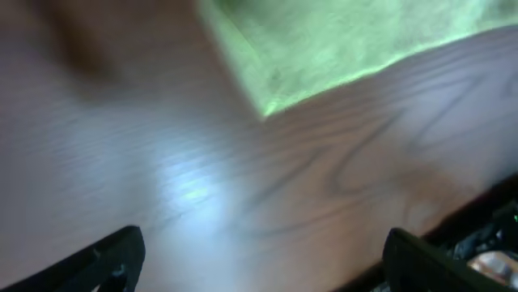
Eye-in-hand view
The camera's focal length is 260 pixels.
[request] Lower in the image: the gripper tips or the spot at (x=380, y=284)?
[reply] In the image, the spot at (x=380, y=284) appears lower than the gripper tips.
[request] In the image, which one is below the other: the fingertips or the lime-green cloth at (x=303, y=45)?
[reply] The fingertips appear below the lime-green cloth at (x=303, y=45) in the image.
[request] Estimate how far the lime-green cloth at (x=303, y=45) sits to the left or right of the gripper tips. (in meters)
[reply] Should be 0.029m to the right.
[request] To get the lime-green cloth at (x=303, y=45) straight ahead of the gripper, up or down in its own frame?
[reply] You'd move up.
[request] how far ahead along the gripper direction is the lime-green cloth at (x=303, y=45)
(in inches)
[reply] Estimated 4.4in.
